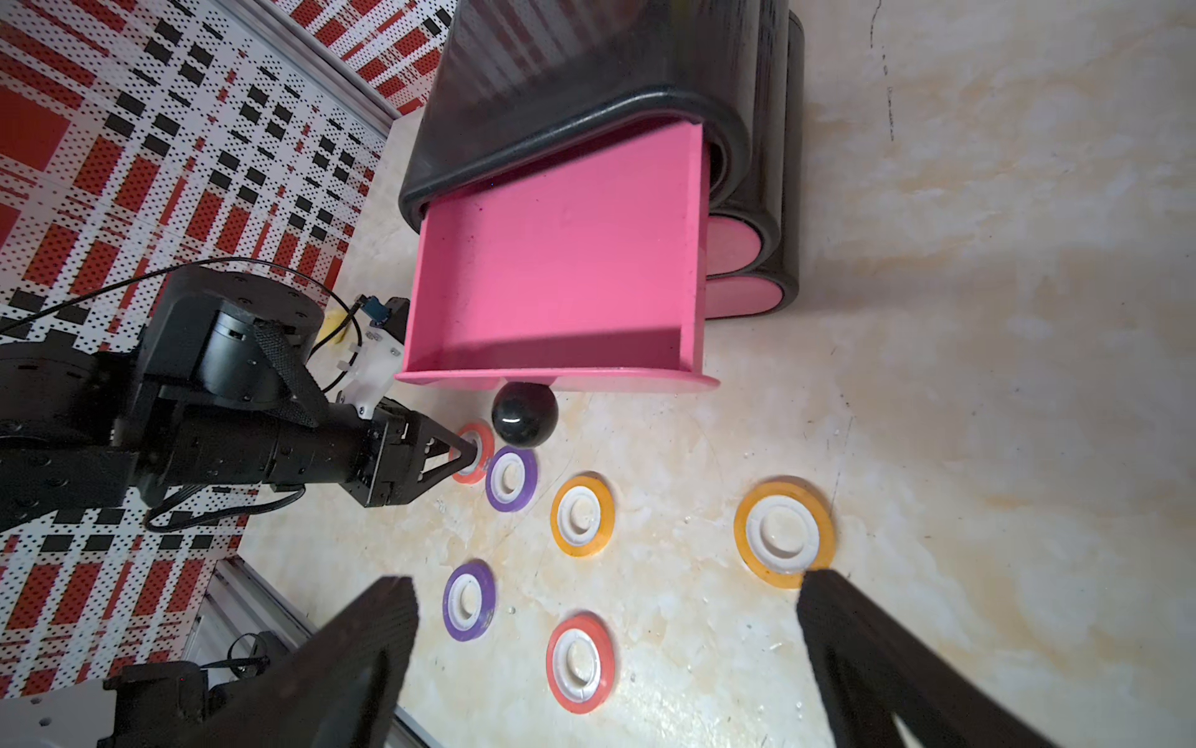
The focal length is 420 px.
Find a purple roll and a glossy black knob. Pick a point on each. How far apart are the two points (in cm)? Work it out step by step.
Purple roll: pixel (467, 624), depth ≈ 35.2 cm
Glossy black knob: pixel (525, 411), depth ≈ 19.0 cm
Difference across the image ≈ 19.9 cm
Depth difference = 35.2 - 19.0 = 16.2 cm
Distance = sqrt(difference across the image^2 + depth difference^2) = sqrt(19.9^2 + 16.2^2) = 25.7 cm
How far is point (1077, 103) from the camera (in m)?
0.235
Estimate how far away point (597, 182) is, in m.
0.213
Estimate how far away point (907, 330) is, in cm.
24.8
